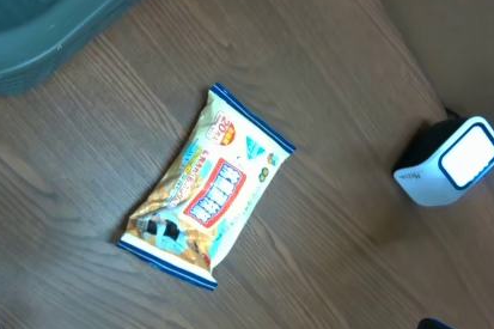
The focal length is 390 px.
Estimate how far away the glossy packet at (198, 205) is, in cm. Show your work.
True span ≈ 21.6 cm
Endpoints: (162, 270), (251, 114)
Apparent span = √((251 - 162)² + (270 - 114)²) = 180 px
Distance from the camera = focal length × true span / apparent span = 390 × 21.6 / 180 = 46.8 cm
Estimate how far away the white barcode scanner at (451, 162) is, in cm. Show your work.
True span ≈ 10.7 cm
Endpoints: (422, 131), (472, 185)
Apparent span = √((472 - 422)² + (185 - 131)²) = 74 px
Distance from the camera = focal length × true span / apparent span = 390 × 10.7 / 74 = 56.4 cm
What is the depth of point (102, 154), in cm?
44.0
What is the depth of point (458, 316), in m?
0.675
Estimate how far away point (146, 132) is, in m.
0.458
